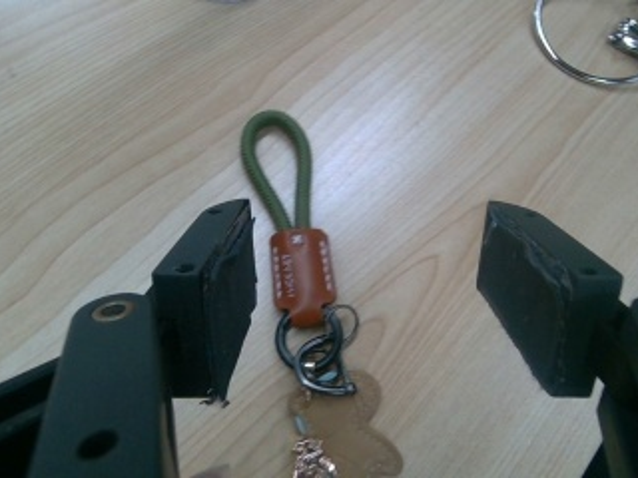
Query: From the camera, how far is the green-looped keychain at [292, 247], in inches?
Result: Close to 7.2 in.
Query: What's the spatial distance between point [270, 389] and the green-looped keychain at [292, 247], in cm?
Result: The distance is about 5.7 cm.
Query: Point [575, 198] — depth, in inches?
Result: 8.4 in, roughly.
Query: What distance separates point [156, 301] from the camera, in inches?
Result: Its depth is about 3.1 in.
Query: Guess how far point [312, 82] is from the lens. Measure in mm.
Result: Depth: 228 mm.
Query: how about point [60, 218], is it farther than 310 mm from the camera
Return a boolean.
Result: false
